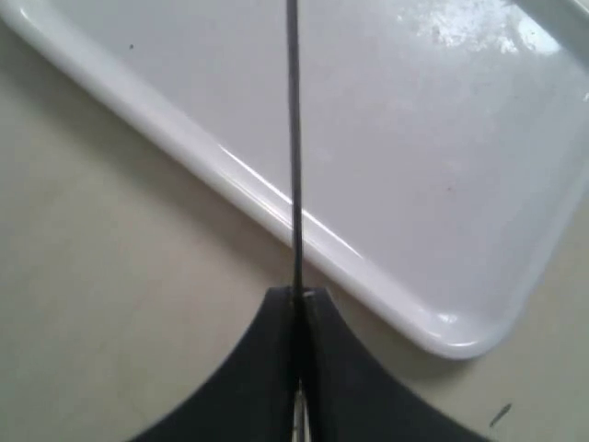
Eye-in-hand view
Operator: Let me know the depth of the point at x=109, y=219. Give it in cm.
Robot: 17.7
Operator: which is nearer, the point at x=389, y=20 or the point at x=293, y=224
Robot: point at x=293, y=224
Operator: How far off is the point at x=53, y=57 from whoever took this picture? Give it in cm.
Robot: 17.8
